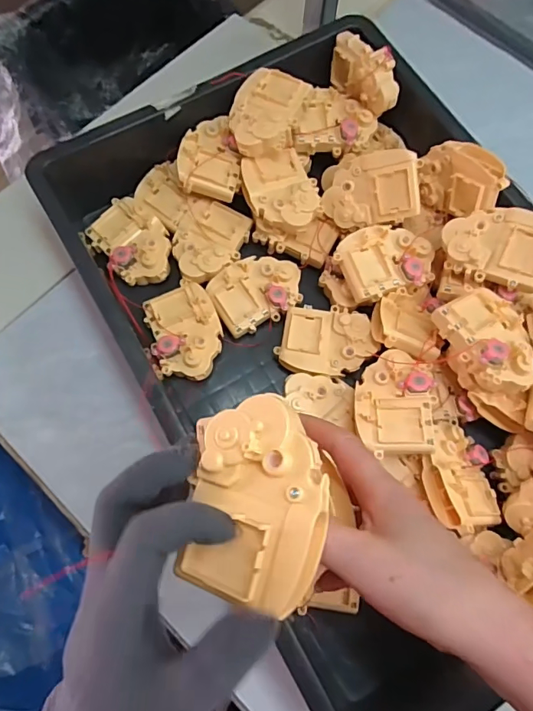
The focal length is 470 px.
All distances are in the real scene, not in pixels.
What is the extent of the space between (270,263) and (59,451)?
28.8cm

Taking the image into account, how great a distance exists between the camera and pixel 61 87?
92.5cm

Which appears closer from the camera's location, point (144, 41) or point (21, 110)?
point (21, 110)

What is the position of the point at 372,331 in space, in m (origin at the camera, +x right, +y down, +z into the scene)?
(0.107, -0.024, 0.471)

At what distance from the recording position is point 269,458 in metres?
0.226

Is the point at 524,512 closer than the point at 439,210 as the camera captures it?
Yes

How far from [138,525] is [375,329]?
0.327 meters

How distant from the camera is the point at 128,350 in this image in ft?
1.316

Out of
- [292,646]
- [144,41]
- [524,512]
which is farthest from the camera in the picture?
[144,41]

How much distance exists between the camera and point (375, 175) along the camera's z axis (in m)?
0.469

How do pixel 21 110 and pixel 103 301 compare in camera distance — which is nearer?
pixel 103 301

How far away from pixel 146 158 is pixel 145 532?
1.520ft

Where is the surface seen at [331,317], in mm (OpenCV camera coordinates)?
(67, -39, 486)

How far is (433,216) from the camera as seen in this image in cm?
52.1

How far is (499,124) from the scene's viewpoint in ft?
2.069

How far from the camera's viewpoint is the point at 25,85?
77.4 centimetres

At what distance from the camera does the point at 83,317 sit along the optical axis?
50.1 cm

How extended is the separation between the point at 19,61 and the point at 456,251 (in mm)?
815

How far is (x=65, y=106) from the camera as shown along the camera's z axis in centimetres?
97.0

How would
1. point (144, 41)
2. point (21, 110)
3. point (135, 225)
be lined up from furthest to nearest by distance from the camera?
point (144, 41), point (21, 110), point (135, 225)

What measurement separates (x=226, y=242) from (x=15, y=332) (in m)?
0.248

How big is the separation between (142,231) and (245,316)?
147 mm

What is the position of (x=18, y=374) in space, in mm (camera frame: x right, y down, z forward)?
(-259, 20, 488)
